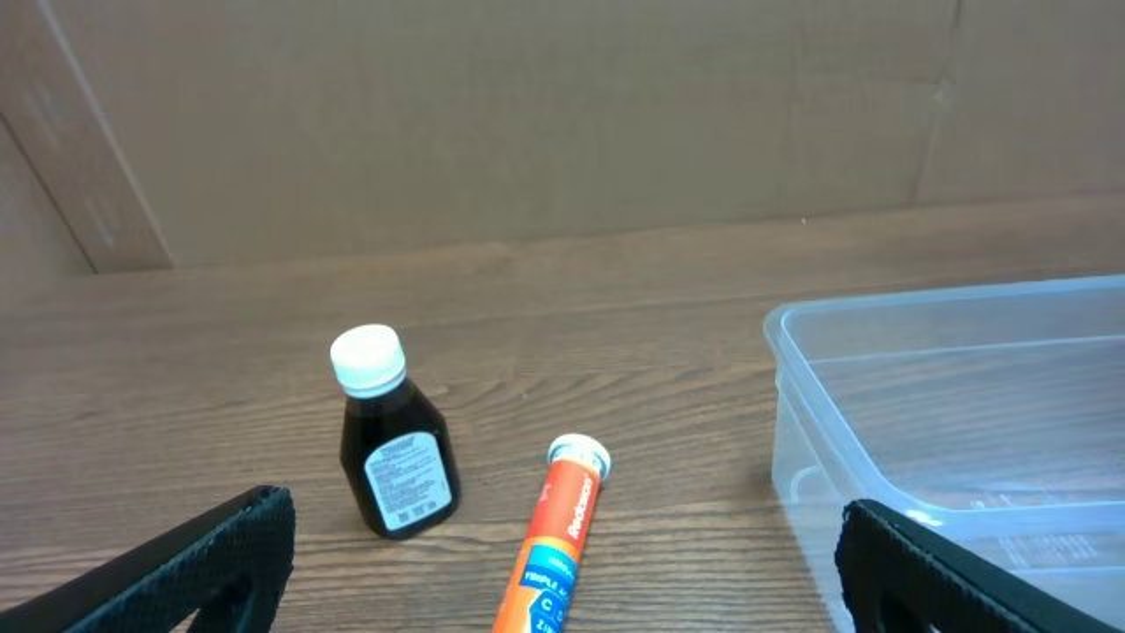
### If the column index for the white cap @ (370, 361) were accidentally copied from the orange tube @ (545, 574), would it be too small or too large, with columns numbered left to right?
Too large

### From the camera's view, is the claim 'the white cap @ (370, 361) is not left of the orange tube @ (545, 574)' mistaken?
Yes

